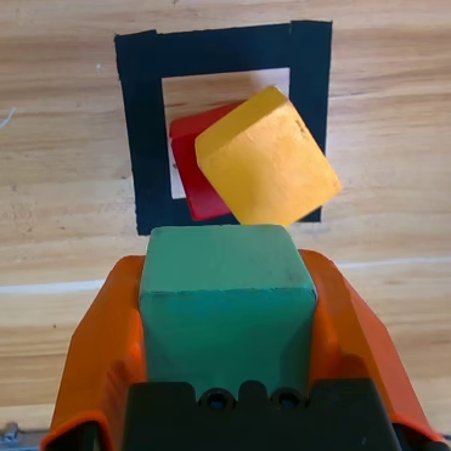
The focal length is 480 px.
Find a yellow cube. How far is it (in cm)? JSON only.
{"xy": [260, 158], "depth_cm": 16.9}
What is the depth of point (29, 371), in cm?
30.6
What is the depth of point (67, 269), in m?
0.275
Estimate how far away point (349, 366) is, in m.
0.097
